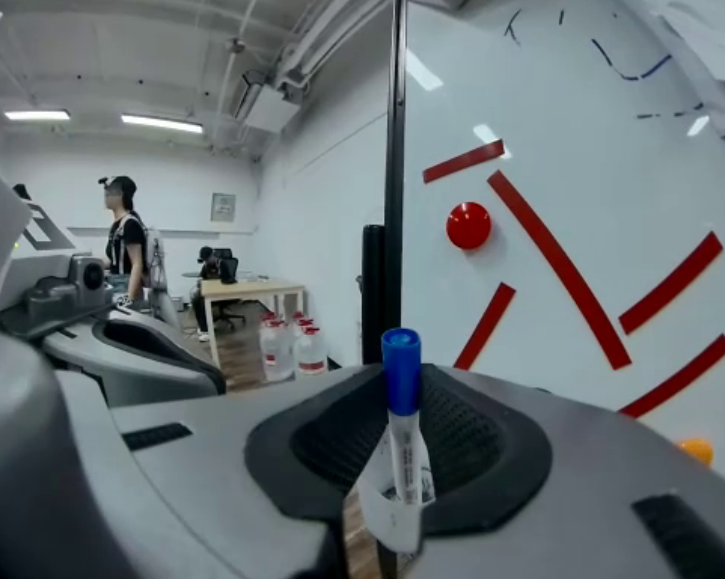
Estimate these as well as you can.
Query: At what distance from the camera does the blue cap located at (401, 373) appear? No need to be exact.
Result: Depth: 11 cm.
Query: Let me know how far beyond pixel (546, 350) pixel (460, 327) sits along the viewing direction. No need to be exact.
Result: 4 cm.
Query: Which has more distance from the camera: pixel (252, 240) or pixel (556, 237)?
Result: Pixel (252, 240) lies farther out.
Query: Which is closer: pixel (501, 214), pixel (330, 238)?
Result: Pixel (501, 214).
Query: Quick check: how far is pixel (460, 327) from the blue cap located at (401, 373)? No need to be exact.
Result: It comes to 6 cm.
